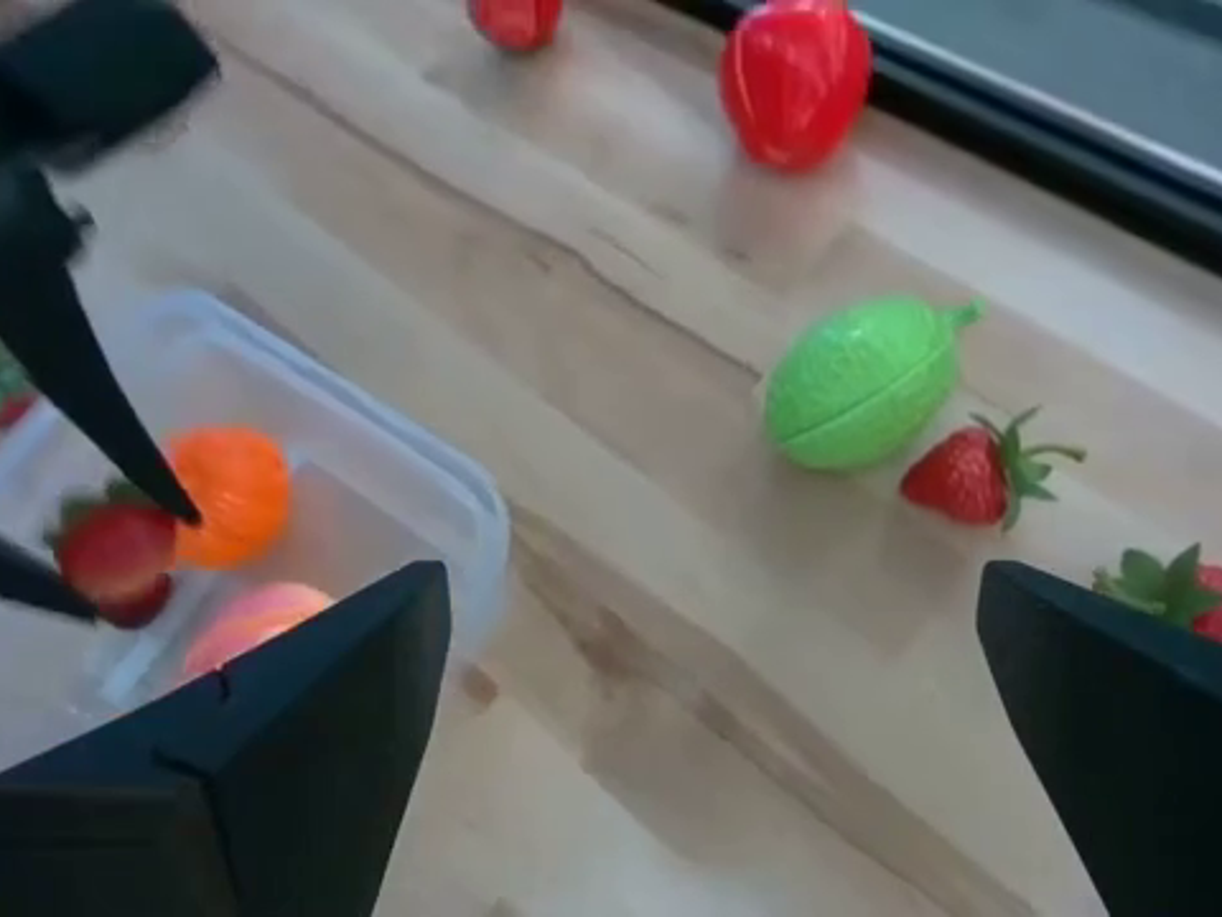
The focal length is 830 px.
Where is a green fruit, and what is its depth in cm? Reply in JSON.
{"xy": [859, 383], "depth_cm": 25.8}
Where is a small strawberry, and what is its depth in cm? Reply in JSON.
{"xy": [113, 543], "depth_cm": 20.0}
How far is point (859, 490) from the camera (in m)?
0.289
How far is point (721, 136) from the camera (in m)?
0.358
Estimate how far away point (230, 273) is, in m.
0.373
